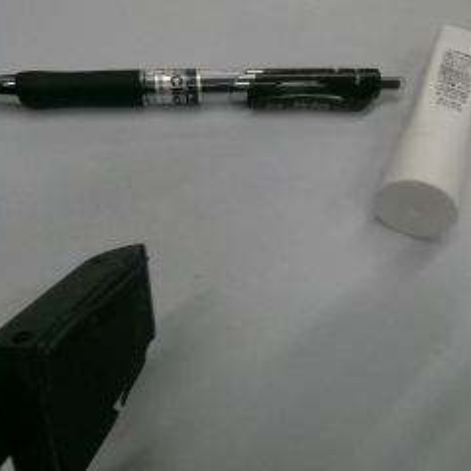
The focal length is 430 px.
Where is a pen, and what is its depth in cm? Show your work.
Pixel: (271, 89)
Edges: (183, 69), (183, 104)
Span in the image = 104 - 69 = 35 px
True span ~ 1.2 cm
Distance from the camera = focal length * true span / span in the image = 430 * 1.2 / 35 = 14.7 cm
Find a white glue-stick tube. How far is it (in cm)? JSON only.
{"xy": [417, 205], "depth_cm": 12.5}
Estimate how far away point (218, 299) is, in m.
0.119
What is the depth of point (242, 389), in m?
0.108
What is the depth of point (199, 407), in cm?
10.4
